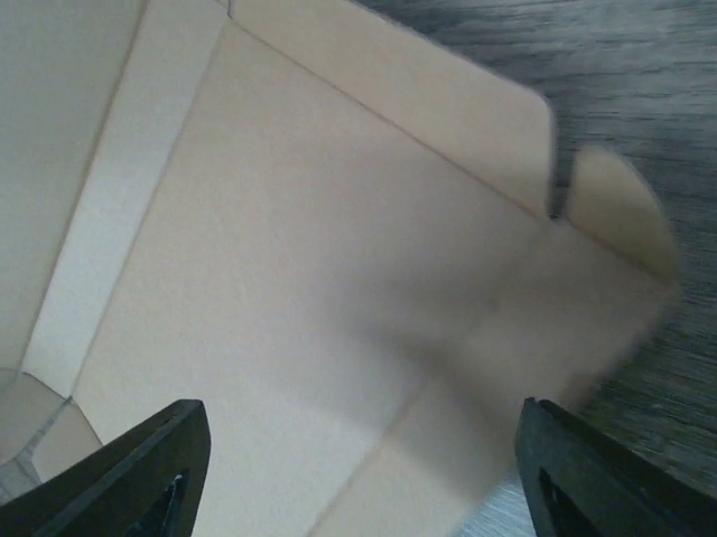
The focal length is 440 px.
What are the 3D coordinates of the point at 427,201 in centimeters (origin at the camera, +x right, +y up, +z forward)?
(2.1, 2.0, 13.2)

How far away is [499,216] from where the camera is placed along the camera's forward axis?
12.0cm

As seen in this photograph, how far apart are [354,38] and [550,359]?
11.9 centimetres

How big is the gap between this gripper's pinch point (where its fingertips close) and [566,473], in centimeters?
4.0

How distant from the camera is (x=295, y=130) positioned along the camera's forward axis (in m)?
0.160

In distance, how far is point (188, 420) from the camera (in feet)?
0.292

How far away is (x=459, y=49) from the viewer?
0.131 m

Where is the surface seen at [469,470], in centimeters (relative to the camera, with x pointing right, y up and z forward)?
(3.1, -5.6, 12.0)

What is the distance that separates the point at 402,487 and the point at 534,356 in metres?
0.056

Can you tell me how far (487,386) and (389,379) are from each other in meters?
0.030

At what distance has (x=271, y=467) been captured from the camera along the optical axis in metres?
0.158

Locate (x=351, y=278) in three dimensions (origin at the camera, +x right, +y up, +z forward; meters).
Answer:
(-0.002, -0.003, 0.145)

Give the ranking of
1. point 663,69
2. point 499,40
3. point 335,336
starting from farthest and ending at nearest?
point 335,336 → point 499,40 → point 663,69

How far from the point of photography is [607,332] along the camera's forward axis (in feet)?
0.347

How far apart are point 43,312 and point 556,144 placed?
0.252 metres

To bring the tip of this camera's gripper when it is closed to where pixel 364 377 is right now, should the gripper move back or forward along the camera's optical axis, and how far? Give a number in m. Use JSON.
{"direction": "forward", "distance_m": 0.044}

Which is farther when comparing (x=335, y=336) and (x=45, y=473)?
(x=45, y=473)

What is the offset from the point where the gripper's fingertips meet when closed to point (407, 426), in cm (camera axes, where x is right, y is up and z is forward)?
(1.4, -1.3, 3.5)

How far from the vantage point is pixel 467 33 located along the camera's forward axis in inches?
5.13

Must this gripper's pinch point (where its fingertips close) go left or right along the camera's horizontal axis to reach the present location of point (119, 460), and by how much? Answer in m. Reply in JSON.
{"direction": "left", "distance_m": 0.038}

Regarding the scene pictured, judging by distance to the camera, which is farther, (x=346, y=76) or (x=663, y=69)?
(x=346, y=76)

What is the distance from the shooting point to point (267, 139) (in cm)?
16.6

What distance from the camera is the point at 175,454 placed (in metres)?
0.085

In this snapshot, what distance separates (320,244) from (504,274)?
0.064 meters

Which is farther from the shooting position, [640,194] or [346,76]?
[346,76]

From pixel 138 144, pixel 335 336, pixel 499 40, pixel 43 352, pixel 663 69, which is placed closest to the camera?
pixel 663 69

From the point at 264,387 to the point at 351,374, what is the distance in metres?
0.039
